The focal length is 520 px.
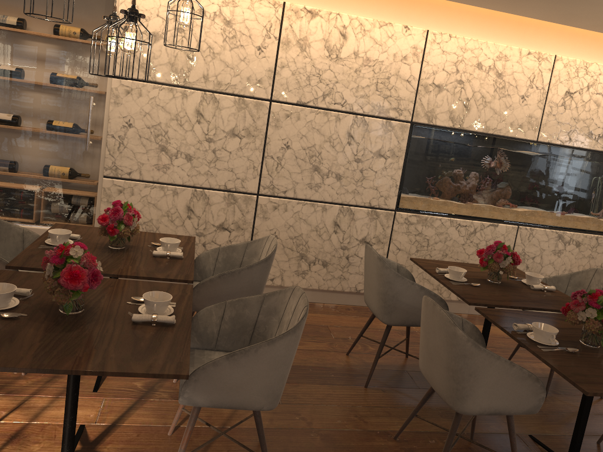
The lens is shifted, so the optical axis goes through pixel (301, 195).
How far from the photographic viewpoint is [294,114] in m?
4.34

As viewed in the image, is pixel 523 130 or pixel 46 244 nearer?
pixel 46 244

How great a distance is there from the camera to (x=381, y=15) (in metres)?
4.35

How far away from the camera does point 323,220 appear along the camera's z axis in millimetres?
4553

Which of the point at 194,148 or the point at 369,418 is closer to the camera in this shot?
the point at 369,418

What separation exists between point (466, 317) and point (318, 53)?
9.14ft

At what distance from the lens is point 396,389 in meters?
3.35

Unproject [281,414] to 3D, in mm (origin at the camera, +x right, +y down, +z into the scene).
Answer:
(-109, 1213, 2893)

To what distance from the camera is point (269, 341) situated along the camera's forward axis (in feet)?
6.78

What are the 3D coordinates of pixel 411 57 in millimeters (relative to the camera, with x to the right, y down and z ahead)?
(935, -1177, 4436)

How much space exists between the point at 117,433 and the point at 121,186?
84.2 inches

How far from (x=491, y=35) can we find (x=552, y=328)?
2.87 metres

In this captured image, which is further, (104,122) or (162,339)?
(104,122)

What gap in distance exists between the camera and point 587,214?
5057mm

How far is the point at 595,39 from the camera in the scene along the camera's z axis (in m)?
4.75

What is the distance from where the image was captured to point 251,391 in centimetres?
209

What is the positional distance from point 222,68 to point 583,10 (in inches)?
106

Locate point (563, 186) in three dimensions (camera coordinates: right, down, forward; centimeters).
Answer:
(249, -9, 495)

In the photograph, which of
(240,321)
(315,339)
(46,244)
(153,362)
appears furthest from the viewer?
(315,339)

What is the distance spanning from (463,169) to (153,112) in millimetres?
2736

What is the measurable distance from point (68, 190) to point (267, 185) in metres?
1.60

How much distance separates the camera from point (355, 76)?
14.4 feet

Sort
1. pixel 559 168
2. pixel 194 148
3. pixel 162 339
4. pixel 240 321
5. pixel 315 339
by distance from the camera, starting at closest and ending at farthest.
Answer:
1. pixel 162 339
2. pixel 240 321
3. pixel 315 339
4. pixel 194 148
5. pixel 559 168
